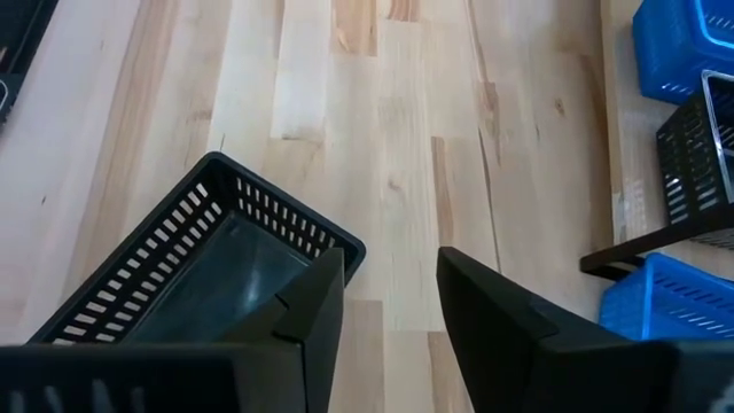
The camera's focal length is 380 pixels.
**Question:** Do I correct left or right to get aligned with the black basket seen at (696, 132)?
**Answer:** right

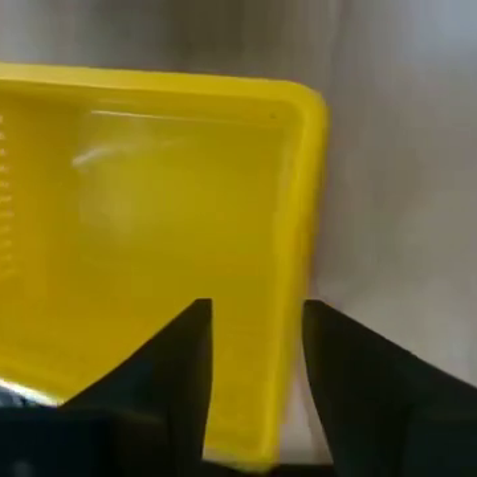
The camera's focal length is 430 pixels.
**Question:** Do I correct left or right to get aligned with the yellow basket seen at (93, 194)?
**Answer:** left

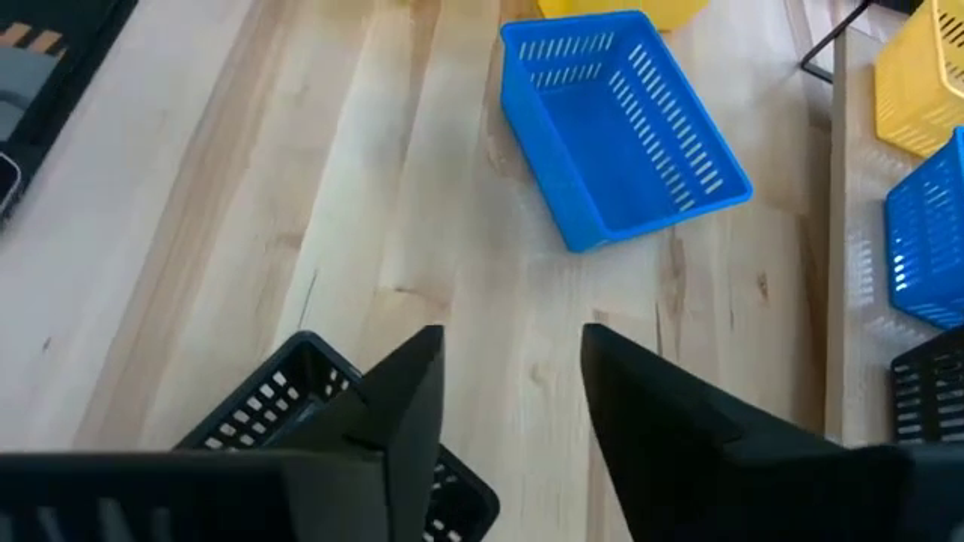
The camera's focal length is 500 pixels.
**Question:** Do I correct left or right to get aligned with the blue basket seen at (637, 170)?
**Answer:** right

